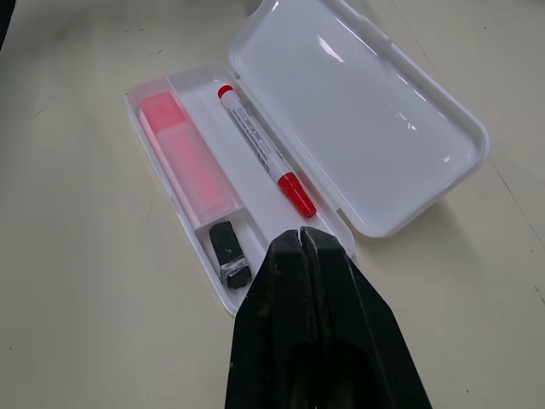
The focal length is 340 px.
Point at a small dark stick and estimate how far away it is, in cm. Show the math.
Position in the image: (235, 273)
Opposite edges: (222, 222), (238, 287)
Size in the image = √((238 - 222)² + (287 - 222)²) = 67 px
True size ≈ 4.0 cm
Depth = focal length × true size / size in the image = 340 × 4.0 / 67 = 20.3 cm
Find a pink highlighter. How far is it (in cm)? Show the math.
Position in the image: (199, 183)
Opposite edges: (164, 170), (206, 144)
Size in the image = √((206 - 164)² + (170 - 144)²) = 49 px
True size ≈ 3.4 cm
Depth = focal length × true size / size in the image = 340 × 3.4 / 49 = 23.6 cm
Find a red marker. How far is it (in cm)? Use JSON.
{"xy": [273, 162], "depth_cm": 23.2}
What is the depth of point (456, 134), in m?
0.178
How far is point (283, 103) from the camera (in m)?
0.249
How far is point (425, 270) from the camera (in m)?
0.213
